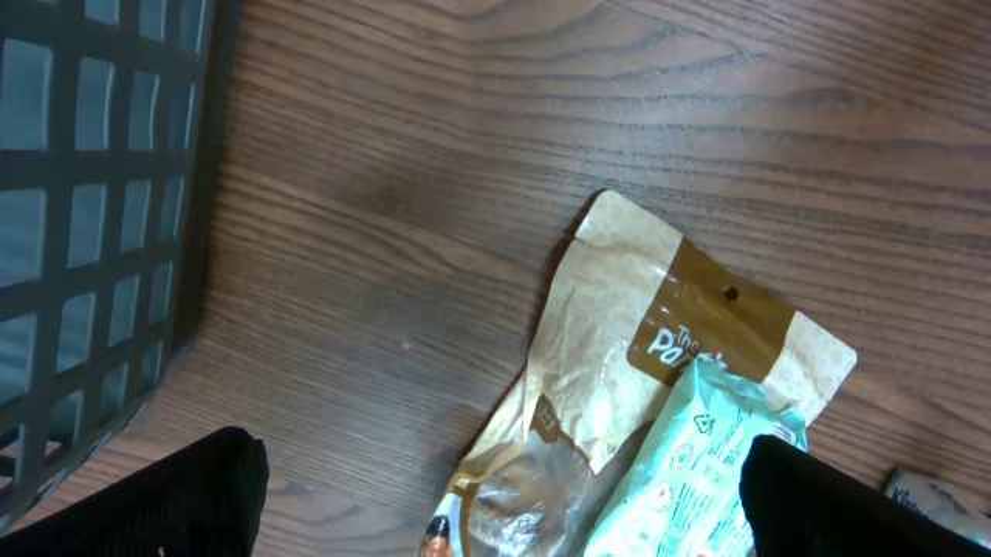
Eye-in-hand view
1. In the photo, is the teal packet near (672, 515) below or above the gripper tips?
In the photo, the teal packet near (672, 515) is below the gripper tips.
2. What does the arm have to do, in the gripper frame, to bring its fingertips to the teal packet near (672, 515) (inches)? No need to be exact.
The gripper should go 3 inches right, 4 inches down and 3 inches forward.
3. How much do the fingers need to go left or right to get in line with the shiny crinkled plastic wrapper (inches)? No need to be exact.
About 3 inches right.
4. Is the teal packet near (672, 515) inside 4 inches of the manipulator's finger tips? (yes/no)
no
